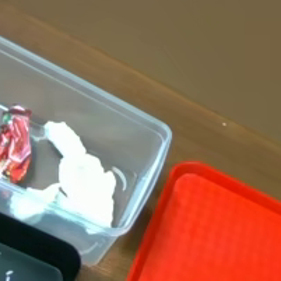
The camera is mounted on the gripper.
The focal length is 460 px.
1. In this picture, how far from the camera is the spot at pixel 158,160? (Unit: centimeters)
approximately 55.9 centimetres
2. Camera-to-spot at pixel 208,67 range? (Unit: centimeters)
approximately 76.2 centimetres
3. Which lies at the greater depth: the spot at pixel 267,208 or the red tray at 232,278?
the spot at pixel 267,208
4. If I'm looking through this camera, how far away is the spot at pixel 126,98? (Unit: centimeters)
approximately 75.5 centimetres
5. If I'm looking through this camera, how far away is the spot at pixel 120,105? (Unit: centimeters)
approximately 59.0 centimetres
